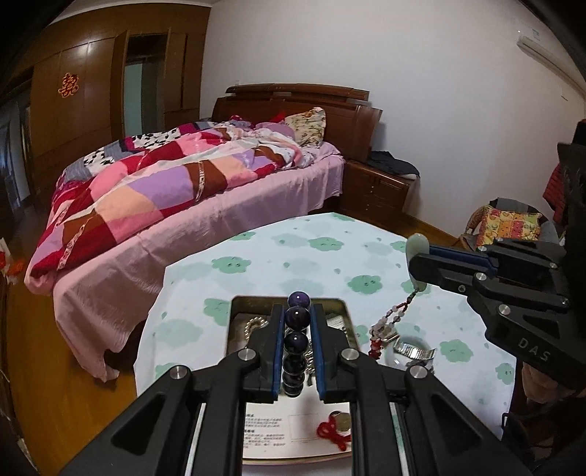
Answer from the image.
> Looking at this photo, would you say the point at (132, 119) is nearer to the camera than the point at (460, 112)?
no
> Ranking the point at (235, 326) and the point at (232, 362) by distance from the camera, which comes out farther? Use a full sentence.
Checking the point at (235, 326) against the point at (232, 362), the farther from the camera turns out to be the point at (235, 326).
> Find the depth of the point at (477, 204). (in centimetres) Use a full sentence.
Looking through the camera, the point at (477, 204) is about 141.9 centimeters away.
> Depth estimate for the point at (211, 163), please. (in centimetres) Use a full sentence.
The estimated depth of the point at (211, 163) from the camera is 94.8 centimeters.
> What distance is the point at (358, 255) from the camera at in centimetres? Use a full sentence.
The point at (358, 255) lies at roughly 43.6 centimeters from the camera.
